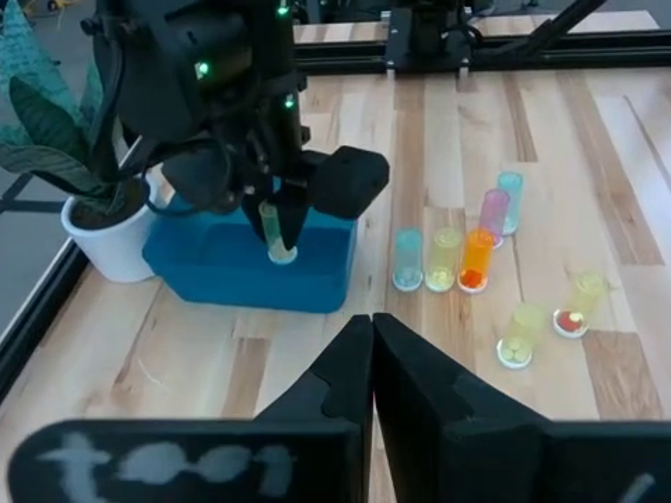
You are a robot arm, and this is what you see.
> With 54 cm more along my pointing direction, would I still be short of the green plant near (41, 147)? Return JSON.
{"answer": false}
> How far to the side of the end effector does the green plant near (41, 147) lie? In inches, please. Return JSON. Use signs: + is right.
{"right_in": -8.8}
